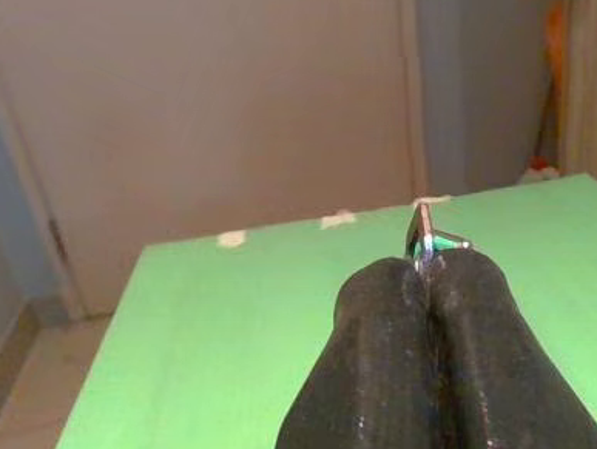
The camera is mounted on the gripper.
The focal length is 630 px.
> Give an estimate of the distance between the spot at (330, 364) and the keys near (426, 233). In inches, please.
1.5 inches or so.
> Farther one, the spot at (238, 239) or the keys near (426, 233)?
It would be the spot at (238, 239).
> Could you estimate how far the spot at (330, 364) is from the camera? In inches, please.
Roughly 2.8 inches.
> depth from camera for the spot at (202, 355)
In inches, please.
It's about 22.9 inches away.
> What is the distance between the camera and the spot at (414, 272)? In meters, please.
I'd estimate 0.090 meters.
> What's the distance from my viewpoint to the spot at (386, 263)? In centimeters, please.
9.1 centimeters or so.
